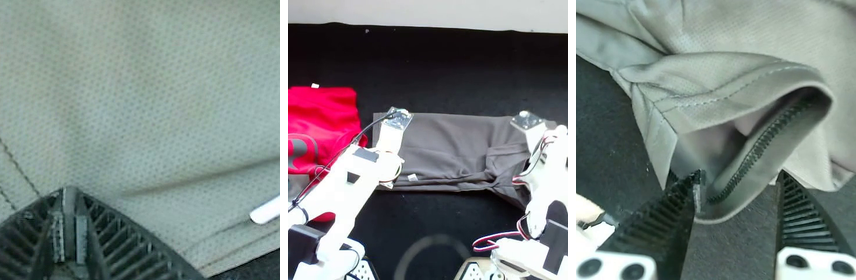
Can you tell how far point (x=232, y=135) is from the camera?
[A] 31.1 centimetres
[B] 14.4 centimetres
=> [B]
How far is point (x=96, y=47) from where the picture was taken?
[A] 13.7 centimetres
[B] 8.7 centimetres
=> [A]
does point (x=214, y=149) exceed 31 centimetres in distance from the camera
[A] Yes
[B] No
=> [B]
